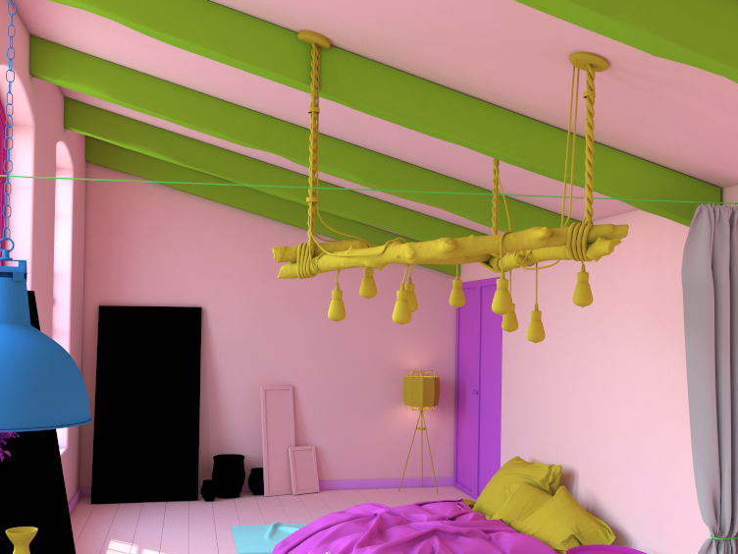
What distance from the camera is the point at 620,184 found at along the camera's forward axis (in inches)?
211

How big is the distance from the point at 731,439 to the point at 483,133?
7.82 feet

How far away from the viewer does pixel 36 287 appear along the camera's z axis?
278 inches

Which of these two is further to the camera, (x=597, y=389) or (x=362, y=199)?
(x=362, y=199)

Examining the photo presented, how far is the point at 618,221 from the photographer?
22.5 feet

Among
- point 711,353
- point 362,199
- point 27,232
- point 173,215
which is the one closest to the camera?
point 711,353

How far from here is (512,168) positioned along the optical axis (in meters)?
6.45

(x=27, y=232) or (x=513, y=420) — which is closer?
(x=27, y=232)

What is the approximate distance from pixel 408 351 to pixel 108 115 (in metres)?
4.55

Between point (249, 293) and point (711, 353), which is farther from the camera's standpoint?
point (249, 293)

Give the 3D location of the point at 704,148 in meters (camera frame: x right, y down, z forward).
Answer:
(1.91, -0.73, 4.93)

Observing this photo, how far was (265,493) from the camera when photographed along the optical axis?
1011 centimetres

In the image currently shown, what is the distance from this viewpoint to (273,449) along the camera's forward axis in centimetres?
1027

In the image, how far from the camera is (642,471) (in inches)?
250

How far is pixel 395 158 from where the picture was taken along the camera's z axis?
7151mm

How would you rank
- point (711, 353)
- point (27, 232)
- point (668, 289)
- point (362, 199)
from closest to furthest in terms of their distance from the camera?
point (711, 353), point (668, 289), point (27, 232), point (362, 199)

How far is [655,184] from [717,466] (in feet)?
5.81

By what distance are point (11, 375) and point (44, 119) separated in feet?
17.3

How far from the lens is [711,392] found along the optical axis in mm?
5135

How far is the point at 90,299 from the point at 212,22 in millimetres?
5988

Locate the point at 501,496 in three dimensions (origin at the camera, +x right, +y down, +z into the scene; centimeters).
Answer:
(118, 195, 763)

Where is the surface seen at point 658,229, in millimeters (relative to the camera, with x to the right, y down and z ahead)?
(2110, -347, 6266)

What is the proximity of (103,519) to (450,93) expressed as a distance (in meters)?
6.06
